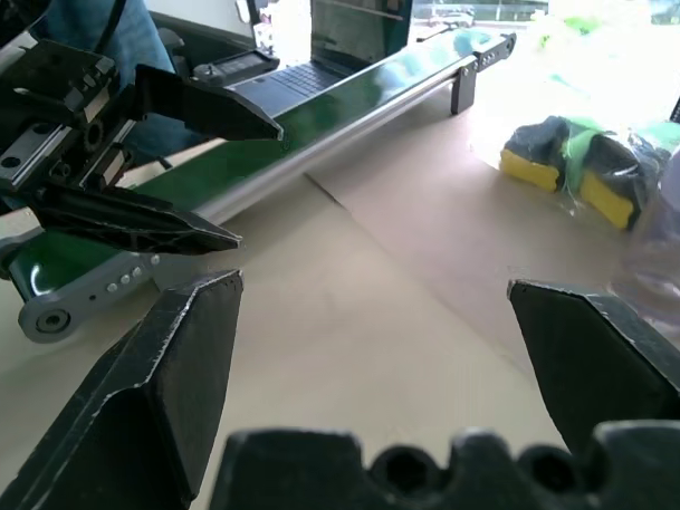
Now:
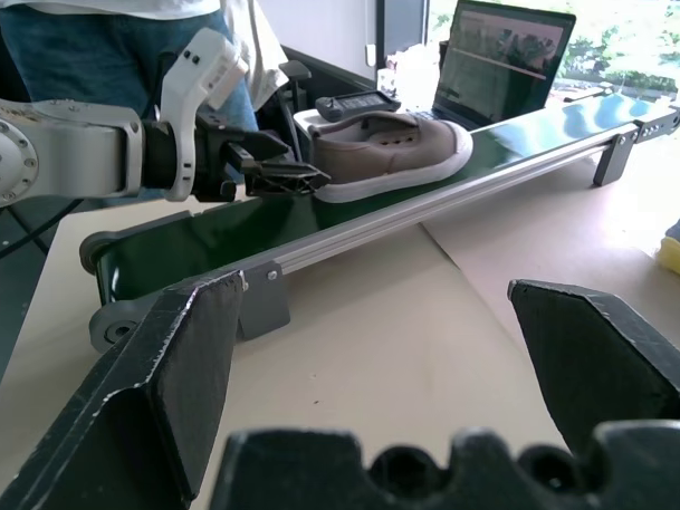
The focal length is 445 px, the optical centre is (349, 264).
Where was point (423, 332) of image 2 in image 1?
[320, 266]
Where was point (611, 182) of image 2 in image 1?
[465, 109]
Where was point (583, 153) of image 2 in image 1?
[436, 87]
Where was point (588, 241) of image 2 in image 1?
[449, 164]
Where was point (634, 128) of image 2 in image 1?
[474, 59]
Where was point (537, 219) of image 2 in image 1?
[406, 152]
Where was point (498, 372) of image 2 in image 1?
[383, 284]
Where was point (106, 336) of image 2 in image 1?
[38, 327]
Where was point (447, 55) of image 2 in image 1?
[314, 5]
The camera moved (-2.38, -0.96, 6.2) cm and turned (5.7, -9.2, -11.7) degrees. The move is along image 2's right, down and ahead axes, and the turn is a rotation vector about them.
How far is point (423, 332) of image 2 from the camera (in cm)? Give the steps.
In image 1: (320, 266)
Lens distortion: small
Without the rotation = (320, 266) rotated by (-5.7, 9.2, 11.7) degrees = (387, 312)
Disparity in x = 387 - 423 = -36 px
Pixels from centre = 387 - 349 = 38 px
Depth = (focal length * move right - pixels from centre * move ahead) / disparity = (445 * (-2.38) - 38 * 6.2) / (-36) = (-1059.1 - 235.6) / (-36) = -1294.7 / (-36) = 36.0 cm
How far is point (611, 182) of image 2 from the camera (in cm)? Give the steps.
In image 1: (465, 109)
Lens distortion: small
Without the rotation = (465, 109) rotated by (-5.7, 9.2, 11.7) degrees = (567, 184)
Disparity in x = 567 - 611 = -44 px
Pixels from centre = 567 - 349 = 218 px
Depth = (focal length * move right - pixels from centre * move ahead) / disparity = (445 * (-2.38) - 218 * 6.2) / (-44) = (-1059.1 - 1351.6) / (-44) = -2410.7 / (-44) = 54.8 cm
